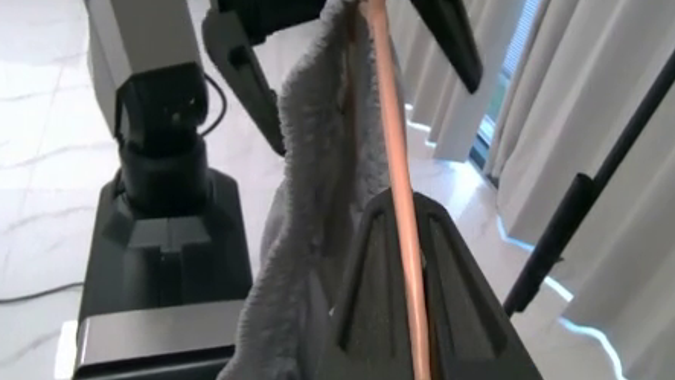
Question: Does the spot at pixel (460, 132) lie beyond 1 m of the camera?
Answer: yes

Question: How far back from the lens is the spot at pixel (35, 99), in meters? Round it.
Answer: 1.98 m

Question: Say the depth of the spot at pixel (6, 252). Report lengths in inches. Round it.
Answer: 53 in

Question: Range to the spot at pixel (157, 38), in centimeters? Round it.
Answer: 44 cm

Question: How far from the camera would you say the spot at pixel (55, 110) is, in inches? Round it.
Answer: 76 in

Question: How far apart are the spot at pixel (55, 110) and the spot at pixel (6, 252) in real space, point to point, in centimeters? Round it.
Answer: 77 cm

